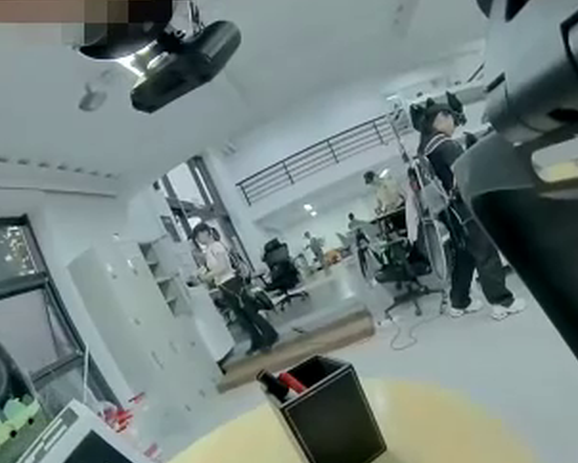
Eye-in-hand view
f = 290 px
Comparing point 87,261 with point 339,69, the nearer to the camera is point 87,261.
Depth comparison of point 307,268 and point 50,328: the farther is point 307,268.
From the viewpoint of this photo, point 332,171 is 4.4 metres away.
In camera coordinates, point 154,425 has a depth of 1.9 metres.
